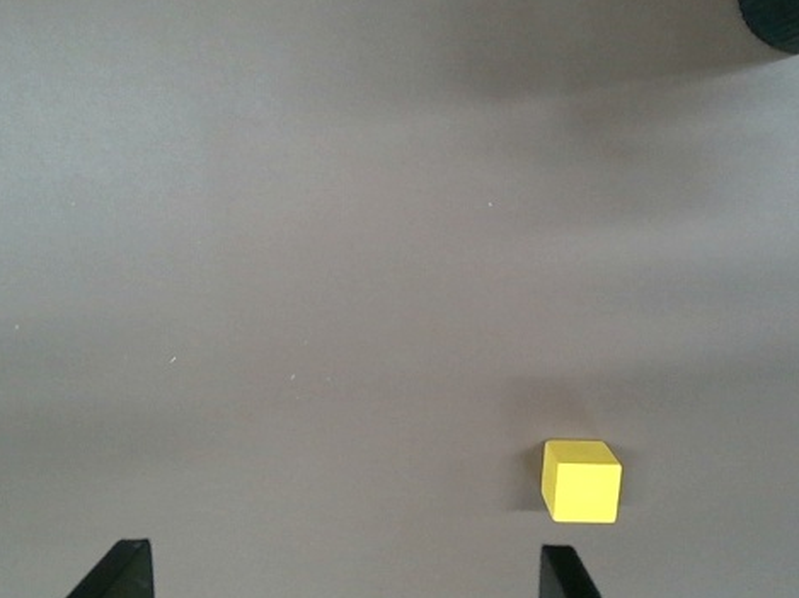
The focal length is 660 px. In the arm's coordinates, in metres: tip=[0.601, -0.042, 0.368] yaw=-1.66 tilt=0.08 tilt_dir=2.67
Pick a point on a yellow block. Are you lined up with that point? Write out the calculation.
Yellow block: pixel (583, 472)
Going straight down, the gripper lands at: (390, 309)
Gap right in the image ≈ 0.146 m
Gap up in the image ≈ -0.119 m
Image right, in the arm's axes = (cos(yaw), sin(yaw)) = (cos(-1.66), sin(-1.66)) = (-0.089, -0.996)
Image up, in the arm's axes = (-sin(yaw), cos(yaw)) = (0.996, -0.089)
Move = gap right · image right + gap up · image up = 0.146 · (-0.089, -0.996) + (-0.119) · (0.996, -0.089) = (-0.132, -0.135) m
New position = tip + move = (0.601, -0.042) + (-0.132, -0.135) = (0.469, -0.177) m
Length of the move = √((-0.132)² + (-0.135)²) = 0.189 m
Lined up (within 0.02 m)? 0.189 ≥ 0.02, so no
